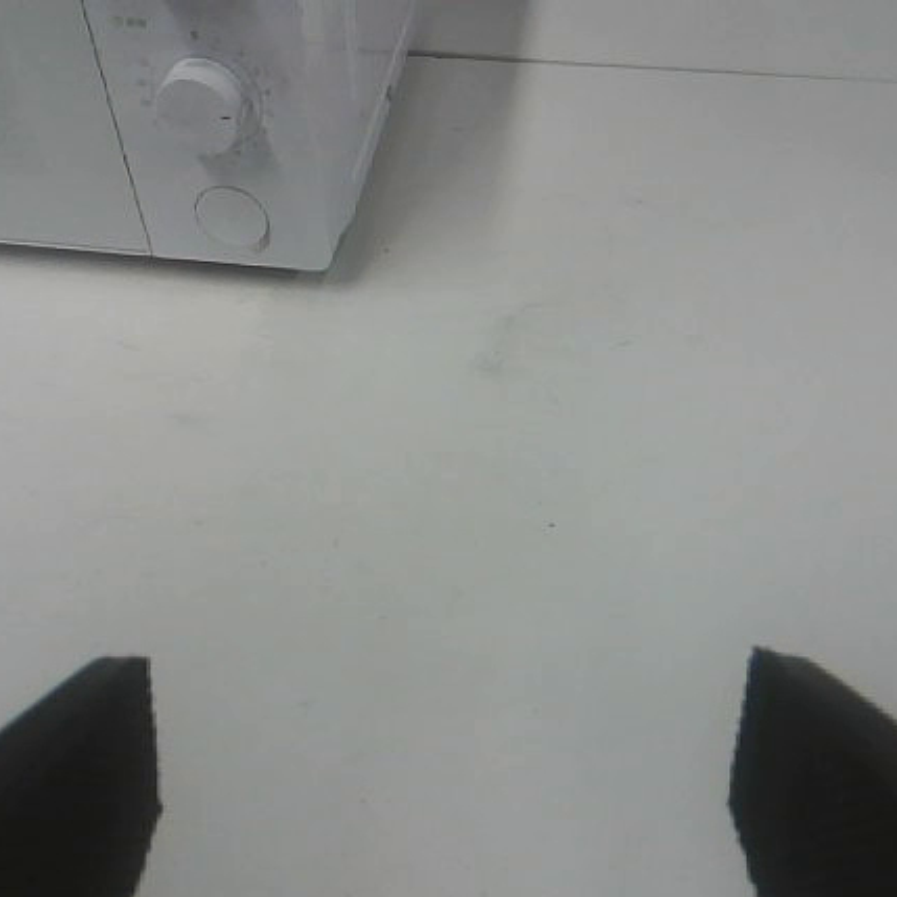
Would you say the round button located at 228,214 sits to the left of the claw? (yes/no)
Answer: Yes.
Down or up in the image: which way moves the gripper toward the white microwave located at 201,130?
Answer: Up.
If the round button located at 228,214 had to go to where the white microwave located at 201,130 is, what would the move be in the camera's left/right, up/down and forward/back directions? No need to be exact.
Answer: Left by 0 cm; up by 2 cm; back by 5 cm.
